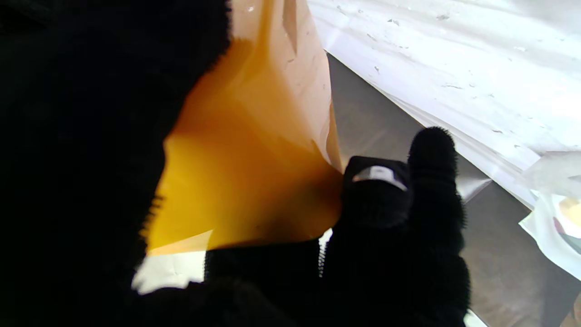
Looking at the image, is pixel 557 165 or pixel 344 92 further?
pixel 344 92

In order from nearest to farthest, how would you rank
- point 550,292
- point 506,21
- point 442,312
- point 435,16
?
1. point 442,312
2. point 506,21
3. point 435,16
4. point 550,292

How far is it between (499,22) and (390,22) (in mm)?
110

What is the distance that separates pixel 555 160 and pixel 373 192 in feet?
0.752

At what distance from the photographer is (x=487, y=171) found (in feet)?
1.376

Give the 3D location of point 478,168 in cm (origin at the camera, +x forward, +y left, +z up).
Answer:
(44.1, -34.2, -0.1)

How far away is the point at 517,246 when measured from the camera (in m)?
0.425

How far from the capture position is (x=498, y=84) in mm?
190

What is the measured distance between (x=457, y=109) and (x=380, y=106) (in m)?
0.208

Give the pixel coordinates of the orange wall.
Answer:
[253, 172]

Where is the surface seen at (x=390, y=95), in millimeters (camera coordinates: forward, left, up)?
(456, -190, 134)

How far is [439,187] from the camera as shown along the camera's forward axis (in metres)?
0.102

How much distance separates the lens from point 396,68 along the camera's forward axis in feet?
1.061

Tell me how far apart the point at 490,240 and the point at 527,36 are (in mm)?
429

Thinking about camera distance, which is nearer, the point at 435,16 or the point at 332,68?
the point at 435,16

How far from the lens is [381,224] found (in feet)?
0.267

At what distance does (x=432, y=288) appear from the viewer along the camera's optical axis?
0.080 metres

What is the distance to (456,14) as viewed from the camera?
0.529 feet
